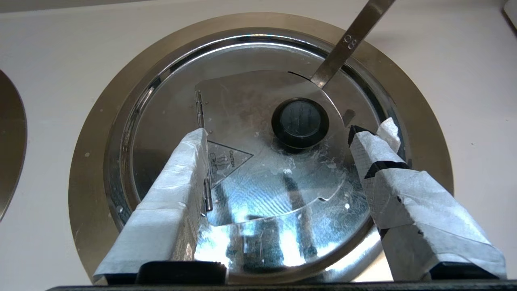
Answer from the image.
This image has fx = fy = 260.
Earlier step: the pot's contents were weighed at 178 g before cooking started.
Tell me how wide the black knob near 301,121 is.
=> 4.3 centimetres.
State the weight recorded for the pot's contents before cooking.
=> The pot's contents weighed 178 g before cooking.
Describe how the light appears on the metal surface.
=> Bright, glossy reflections
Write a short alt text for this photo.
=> Taped gripper jaws over a shiny metal lid
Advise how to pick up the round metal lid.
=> Grip it by the black knob and lift it straight up slowly.
